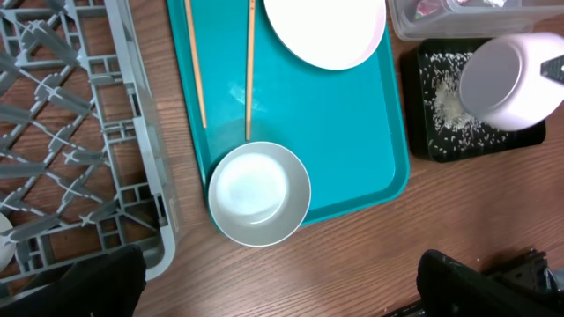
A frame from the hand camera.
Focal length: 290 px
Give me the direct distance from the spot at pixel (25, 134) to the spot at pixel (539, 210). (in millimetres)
823 mm
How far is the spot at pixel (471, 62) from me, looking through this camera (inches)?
14.6 in
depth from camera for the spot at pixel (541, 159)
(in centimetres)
56.1 cm
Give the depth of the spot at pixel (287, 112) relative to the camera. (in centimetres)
38.6 cm
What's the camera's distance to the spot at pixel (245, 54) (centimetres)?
36.8 cm
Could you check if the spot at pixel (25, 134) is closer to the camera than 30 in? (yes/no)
Yes
